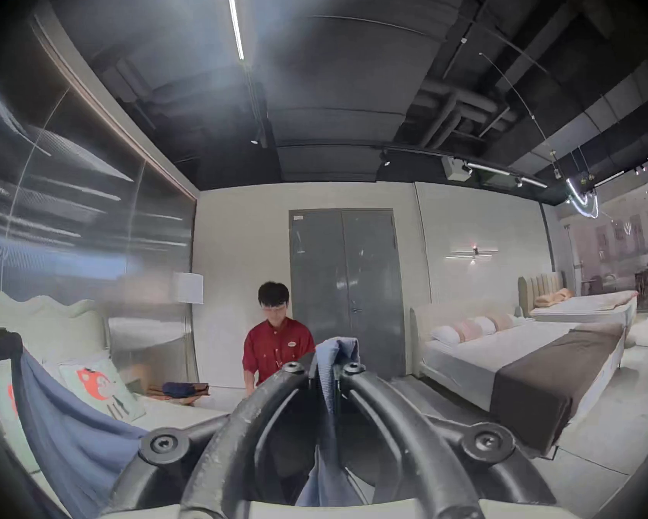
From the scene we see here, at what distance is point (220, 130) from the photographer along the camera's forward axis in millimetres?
2752

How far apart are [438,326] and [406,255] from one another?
3.428ft

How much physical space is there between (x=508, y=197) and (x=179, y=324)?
5749 mm

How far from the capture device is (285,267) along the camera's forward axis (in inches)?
107.93

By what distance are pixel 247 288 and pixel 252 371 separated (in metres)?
1.48

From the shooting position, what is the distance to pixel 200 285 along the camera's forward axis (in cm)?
201.0

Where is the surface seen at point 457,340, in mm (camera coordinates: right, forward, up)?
(1501, 2060, -902)

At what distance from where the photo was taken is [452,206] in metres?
3.02

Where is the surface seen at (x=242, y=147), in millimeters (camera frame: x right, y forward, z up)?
(-1304, 3043, 1786)

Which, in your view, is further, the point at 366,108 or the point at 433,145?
the point at 433,145

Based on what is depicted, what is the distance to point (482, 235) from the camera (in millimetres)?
2957

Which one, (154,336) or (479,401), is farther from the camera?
(154,336)

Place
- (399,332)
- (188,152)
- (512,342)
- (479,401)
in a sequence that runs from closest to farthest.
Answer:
(479,401) → (512,342) → (399,332) → (188,152)

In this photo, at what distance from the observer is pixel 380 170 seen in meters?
3.08

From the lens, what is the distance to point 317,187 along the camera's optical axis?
9.753 ft

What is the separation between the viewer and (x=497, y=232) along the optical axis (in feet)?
9.80

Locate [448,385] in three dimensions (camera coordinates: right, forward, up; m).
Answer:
(1.241, 1.702, -1.246)

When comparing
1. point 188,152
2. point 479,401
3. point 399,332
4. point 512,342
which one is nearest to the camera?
point 479,401

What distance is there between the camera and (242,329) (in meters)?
2.52

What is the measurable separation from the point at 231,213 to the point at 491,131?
14.486 feet

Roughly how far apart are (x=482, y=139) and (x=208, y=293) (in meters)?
5.00

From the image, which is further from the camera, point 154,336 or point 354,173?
point 354,173

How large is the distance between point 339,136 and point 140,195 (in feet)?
7.00
